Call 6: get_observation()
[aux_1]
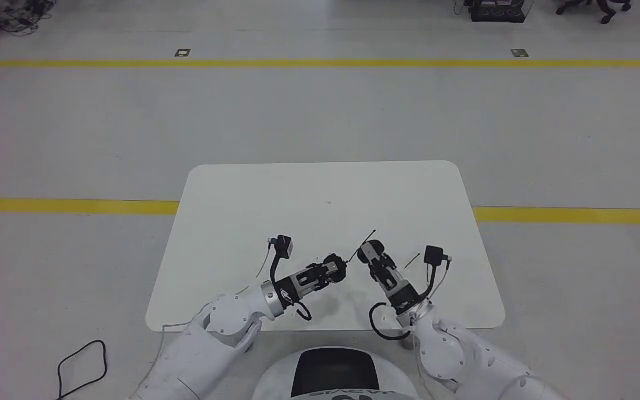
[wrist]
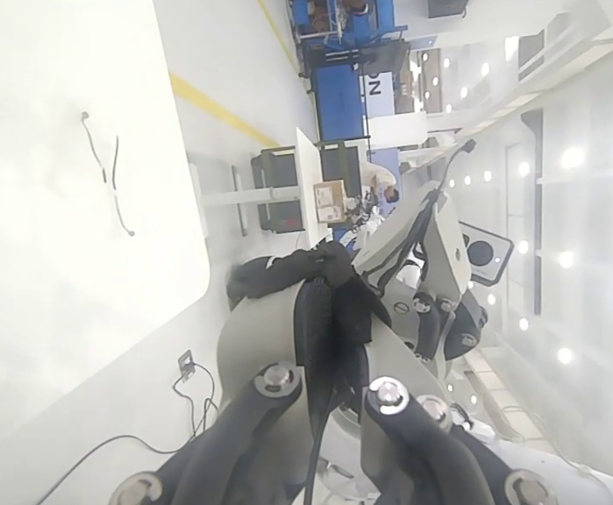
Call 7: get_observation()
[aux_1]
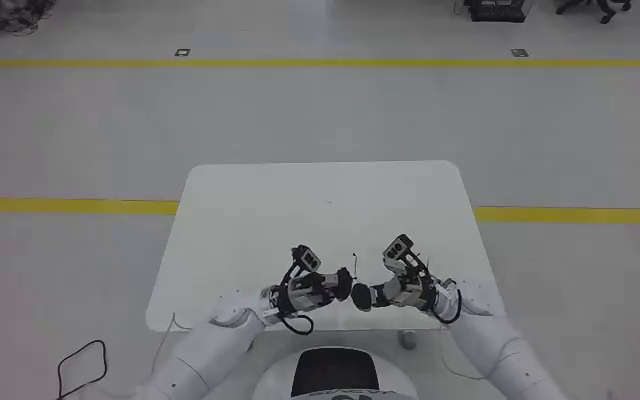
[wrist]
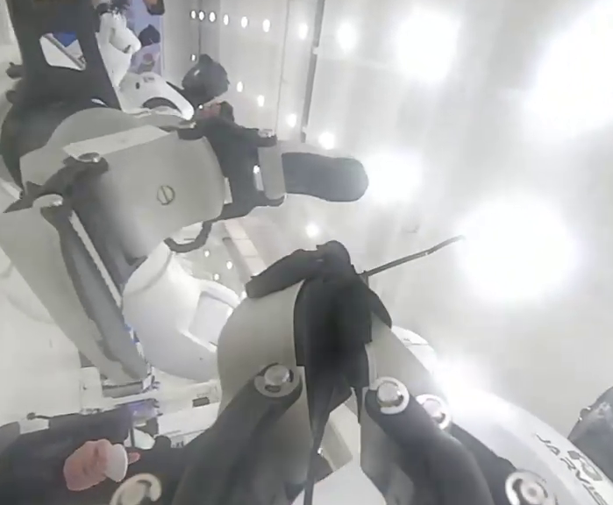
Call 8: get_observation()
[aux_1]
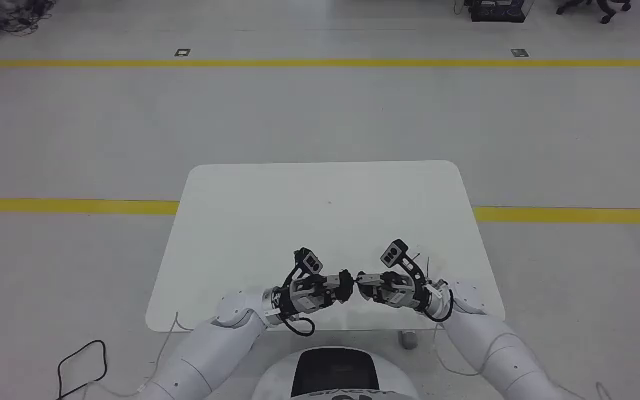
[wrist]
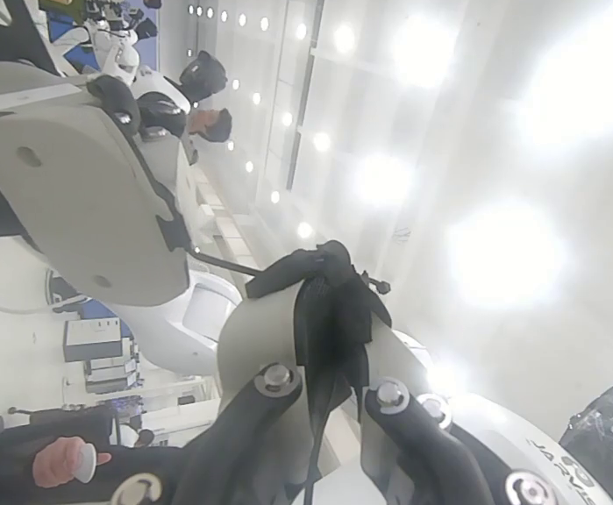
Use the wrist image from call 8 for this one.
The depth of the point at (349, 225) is 18.3 feet.
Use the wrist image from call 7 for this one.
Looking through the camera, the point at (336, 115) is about 18.6 feet away.
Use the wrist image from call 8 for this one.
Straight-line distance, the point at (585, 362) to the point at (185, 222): 14.3 feet.
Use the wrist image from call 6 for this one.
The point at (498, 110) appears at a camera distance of 19.6 feet.
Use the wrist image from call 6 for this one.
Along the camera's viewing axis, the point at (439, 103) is 21.7 feet out.
